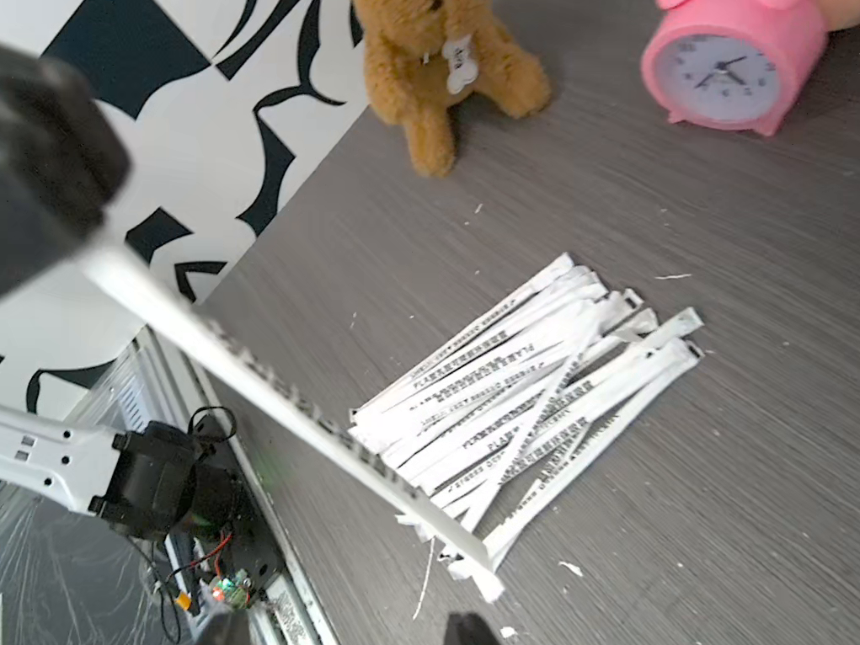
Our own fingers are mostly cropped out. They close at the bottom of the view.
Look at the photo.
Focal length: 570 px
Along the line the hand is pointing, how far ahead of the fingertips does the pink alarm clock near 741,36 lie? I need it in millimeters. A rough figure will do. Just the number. 342
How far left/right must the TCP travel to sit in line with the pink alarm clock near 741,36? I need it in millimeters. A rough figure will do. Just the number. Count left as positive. -247
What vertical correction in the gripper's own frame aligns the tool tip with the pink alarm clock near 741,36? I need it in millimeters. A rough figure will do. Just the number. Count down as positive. -76
